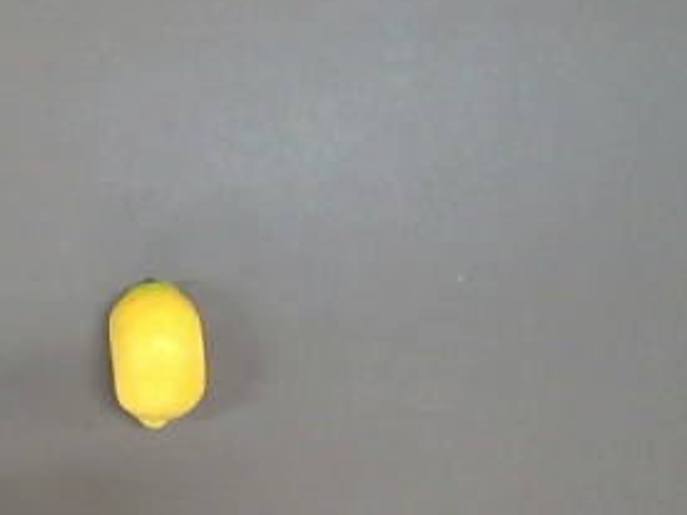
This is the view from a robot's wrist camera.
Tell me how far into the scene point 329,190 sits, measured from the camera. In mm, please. 632 millimetres
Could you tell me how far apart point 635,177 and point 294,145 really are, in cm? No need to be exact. 22 centimetres
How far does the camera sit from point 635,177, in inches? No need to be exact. 26 inches
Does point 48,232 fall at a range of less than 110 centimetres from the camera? yes
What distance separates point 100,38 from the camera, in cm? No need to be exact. 60 centimetres
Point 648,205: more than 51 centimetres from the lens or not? yes
